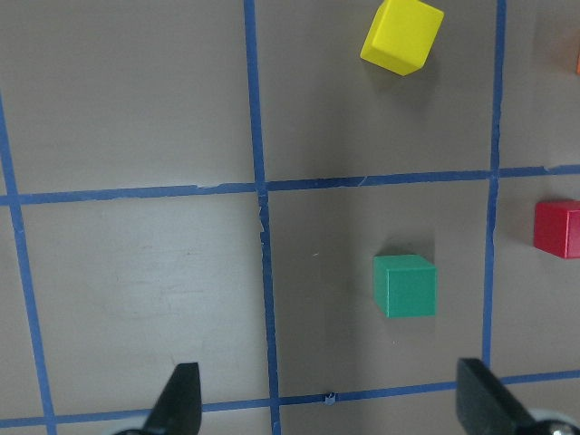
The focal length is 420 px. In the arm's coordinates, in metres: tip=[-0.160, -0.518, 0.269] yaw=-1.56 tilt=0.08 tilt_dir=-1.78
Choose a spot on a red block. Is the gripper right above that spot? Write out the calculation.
Red block: pixel (556, 228)
Where the gripper would land: (284, 240)
Error right in the image ≈ 0.269 m
Error up in the image ≈ 0.009 m
Image right, in the arm's axes = (cos(yaw), sin(yaw)) = (cos(-1.56), sin(-1.56)) = (0.011, -1.000)
Image up, in the arm's axes = (-sin(yaw), cos(yaw)) = (1.000, 0.011)
Move = error right × image right + error up × image up = 0.269 × (0.011, -1.000) + 0.009 × (1.000, 0.011) = (0.012, -0.269) m
New position = tip + move = (-0.160, -0.518) + (0.012, -0.269) = (-0.148, -0.787) m
Length of the move = √(0.012² + (-0.269)²) = 0.269 m
Lined up (within 0.02 m)? 0.269 ≥ 0.02, so no
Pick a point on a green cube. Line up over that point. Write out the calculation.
Green cube: pixel (405, 278)
Where the gripper would land: (284, 240)
Error right in the image ≈ 0.111 m
Error up in the image ≈ -0.031 m
Image right, in the arm's axes = (cos(yaw), sin(yaw)) = (cos(-1.56), sin(-1.56)) = (0.011, -1.000)
Image up, in the arm's axes = (-sin(yaw), cos(yaw)) = (1.000, 0.011)
Move = error right × image right + error up × image up = 0.111 × (0.011, -1.000) + (-0.031) × (1.000, 0.011) = (-0.030, -0.111) m
New position = tip + move = (-0.160, -0.518) + (-0.030, -0.111) = (-0.190, -0.629) m
Length of the move = √((-0.030)² + (-0.111)²) = 0.115 m
Lined up before the move (within 0.02 m)? 0.115 ≥ 0.02, so no
